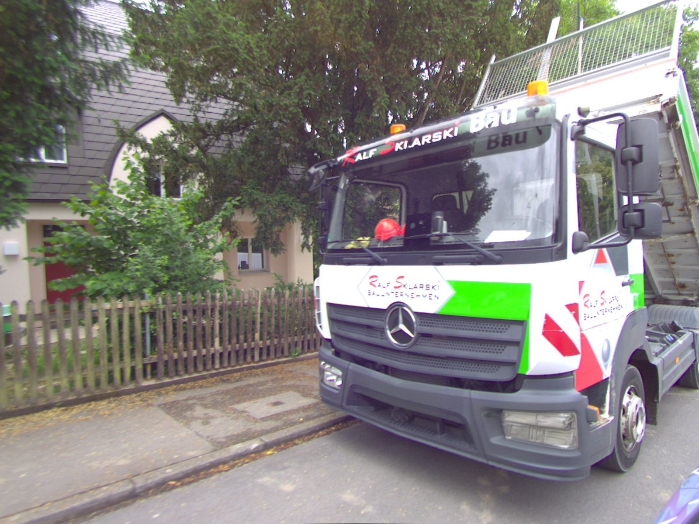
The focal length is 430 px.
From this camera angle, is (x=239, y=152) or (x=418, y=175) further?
(x=239, y=152)

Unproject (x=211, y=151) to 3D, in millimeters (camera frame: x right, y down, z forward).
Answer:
(-2622, -2025, 8294)

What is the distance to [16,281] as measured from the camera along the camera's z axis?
10989 millimetres

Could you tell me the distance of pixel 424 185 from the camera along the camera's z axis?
15.7 ft

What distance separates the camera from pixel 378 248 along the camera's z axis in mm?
3247

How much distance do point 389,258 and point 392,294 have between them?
27cm

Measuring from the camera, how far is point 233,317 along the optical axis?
19.4 feet

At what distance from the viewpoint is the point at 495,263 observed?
2.60 metres

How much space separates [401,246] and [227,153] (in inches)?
249

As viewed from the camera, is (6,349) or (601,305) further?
(6,349)

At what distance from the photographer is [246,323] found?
6.30m

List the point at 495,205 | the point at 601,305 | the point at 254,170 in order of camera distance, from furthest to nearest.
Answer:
1. the point at 254,170
2. the point at 601,305
3. the point at 495,205

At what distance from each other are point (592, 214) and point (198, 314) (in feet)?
14.0

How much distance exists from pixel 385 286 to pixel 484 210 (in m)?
1.55

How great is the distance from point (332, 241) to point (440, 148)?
119cm

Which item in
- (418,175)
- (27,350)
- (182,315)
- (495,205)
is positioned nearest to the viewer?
(495,205)

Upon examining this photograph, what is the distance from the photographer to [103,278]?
5.27 metres

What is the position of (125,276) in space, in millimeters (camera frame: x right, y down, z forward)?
(-2616, 164, 5139)

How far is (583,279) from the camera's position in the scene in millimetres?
2525

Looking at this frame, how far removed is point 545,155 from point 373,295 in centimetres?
204

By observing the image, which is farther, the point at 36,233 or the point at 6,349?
the point at 36,233

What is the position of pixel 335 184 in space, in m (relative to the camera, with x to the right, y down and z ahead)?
(-0.12, -0.69, 3.96)

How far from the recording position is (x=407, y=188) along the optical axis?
468cm
